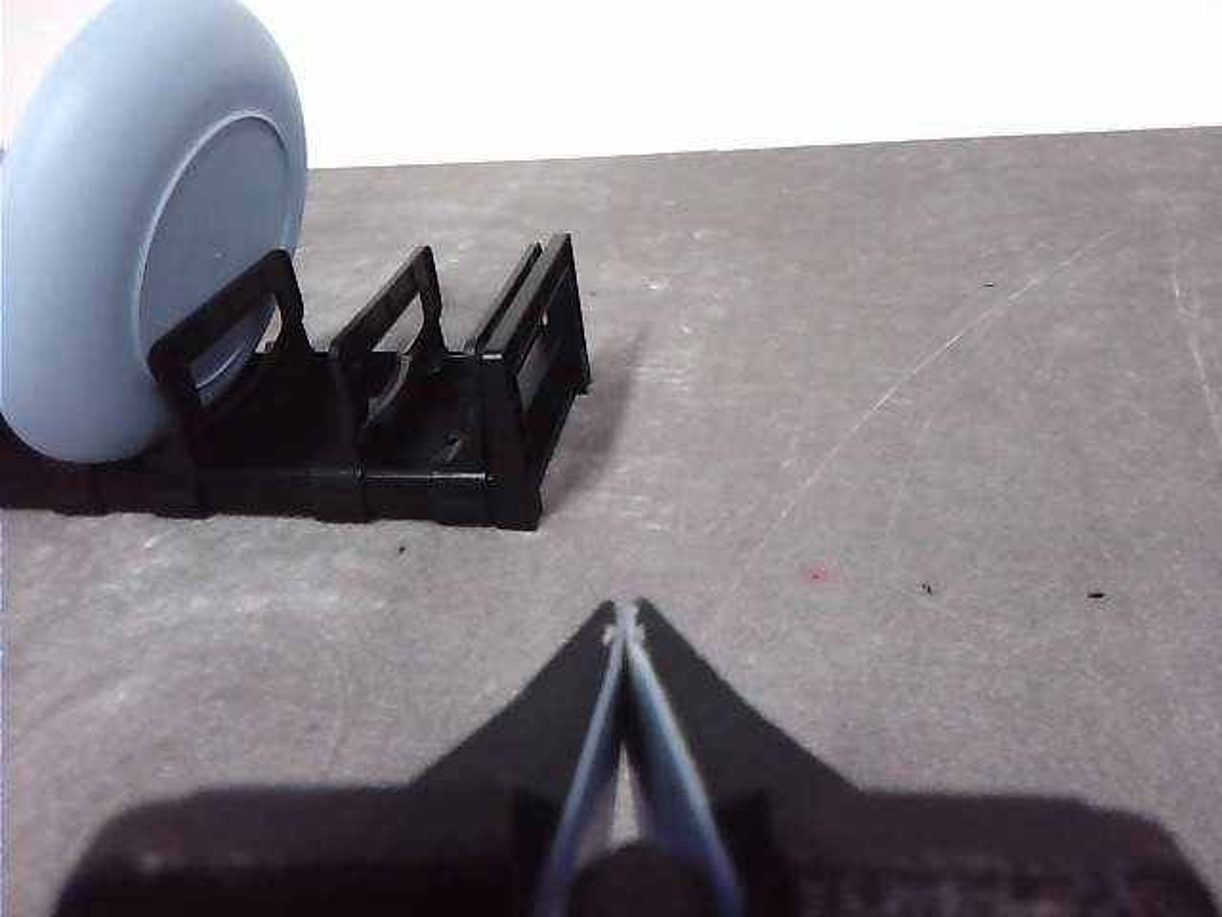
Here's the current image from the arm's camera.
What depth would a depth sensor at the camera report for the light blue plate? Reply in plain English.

Close to 29.2 cm.

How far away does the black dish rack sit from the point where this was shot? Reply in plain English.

It's 38.4 cm away.

